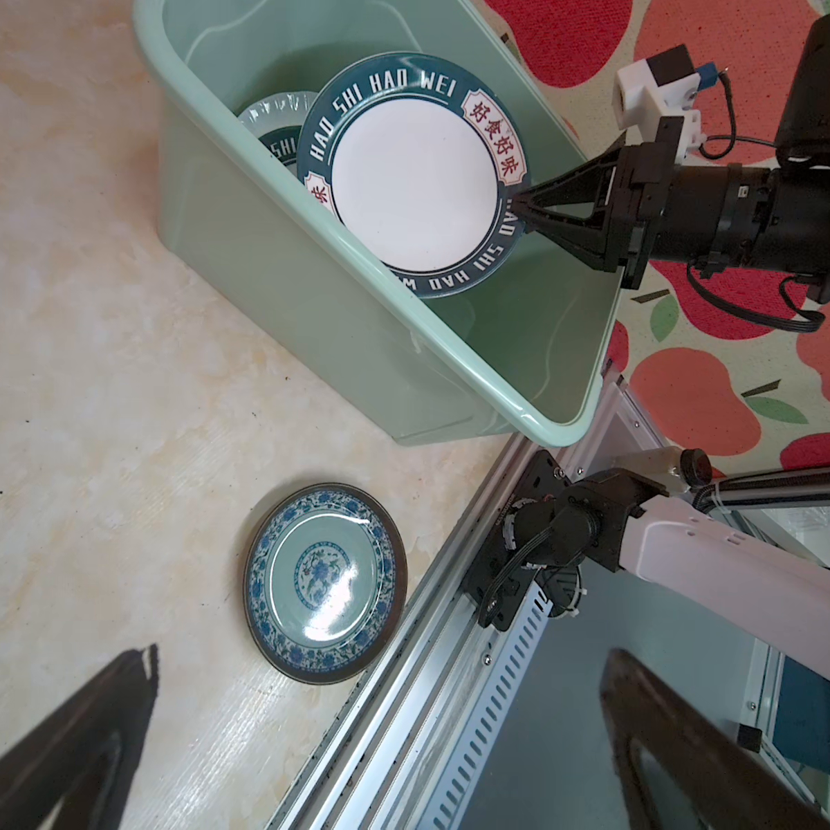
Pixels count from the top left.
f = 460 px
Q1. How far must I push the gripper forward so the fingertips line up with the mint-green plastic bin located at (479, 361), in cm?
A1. 20.9 cm more.

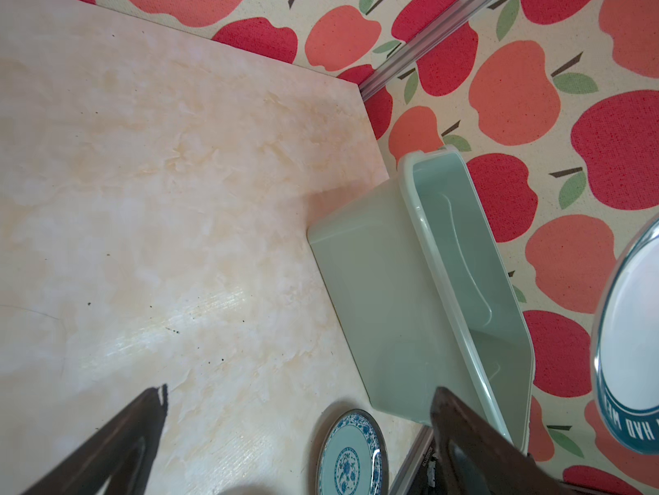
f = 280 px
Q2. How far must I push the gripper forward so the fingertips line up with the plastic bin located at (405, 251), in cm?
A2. 23.0 cm more.

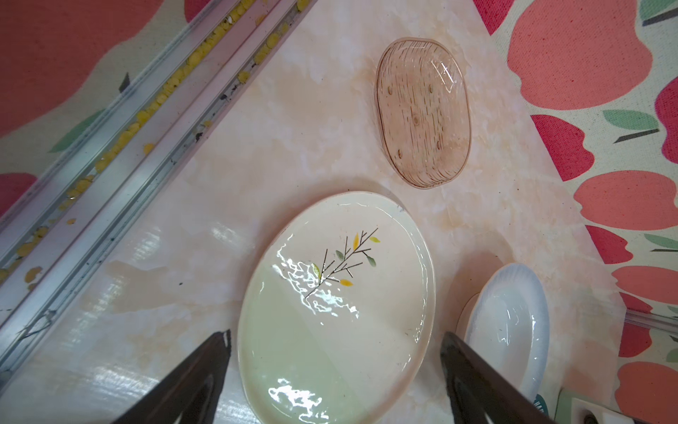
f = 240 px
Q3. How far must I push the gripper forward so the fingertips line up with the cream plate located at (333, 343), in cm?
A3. 8.2 cm more.

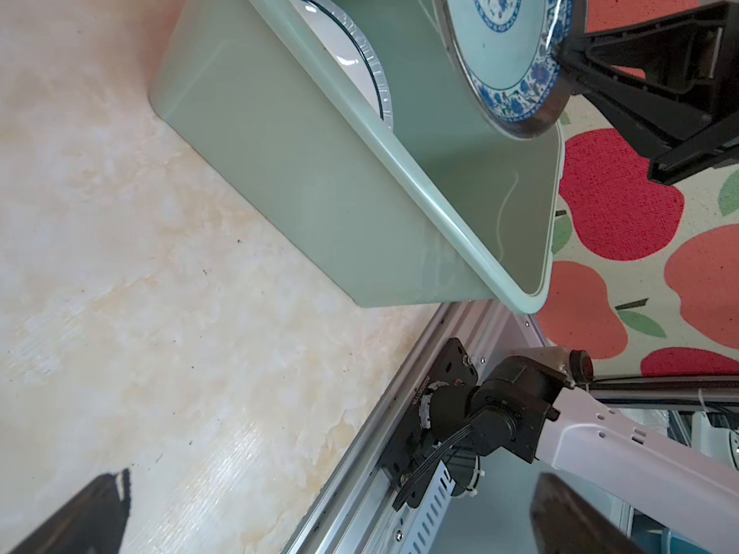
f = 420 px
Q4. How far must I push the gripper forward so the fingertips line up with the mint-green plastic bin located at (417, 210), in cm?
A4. 20.8 cm more.

